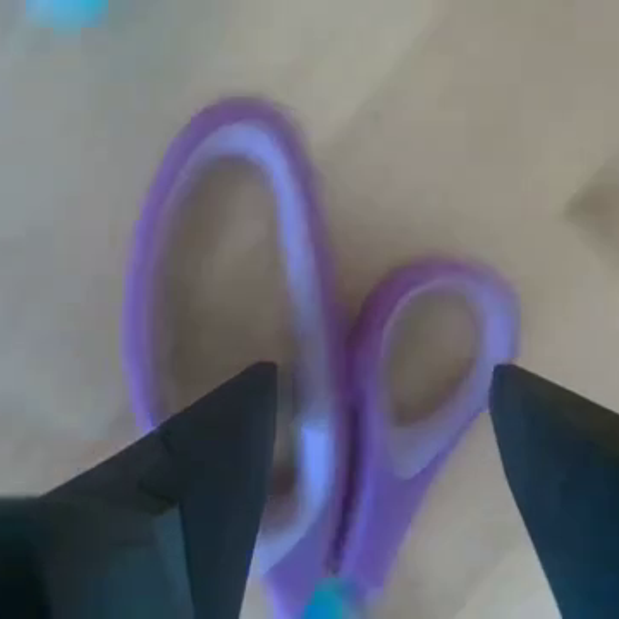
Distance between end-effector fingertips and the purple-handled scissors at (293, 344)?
Approximately 0.021 meters.
